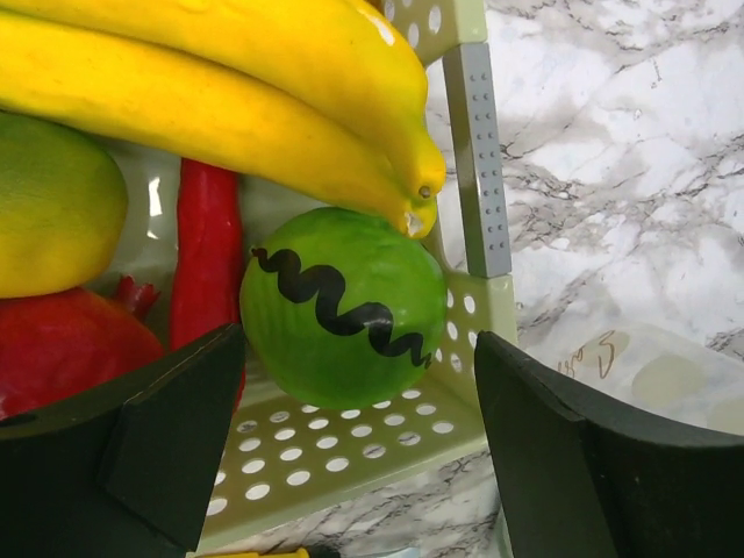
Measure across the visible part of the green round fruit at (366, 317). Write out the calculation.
Physical size: about 7.6 cm
Opposite edges: (243, 282), (441, 339)
Size in pixels = sqrt((441 - 243)^2 + (339 - 282)^2) = 206 px
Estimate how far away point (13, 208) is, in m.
0.126
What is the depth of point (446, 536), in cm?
28.2
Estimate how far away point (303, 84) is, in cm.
13.7
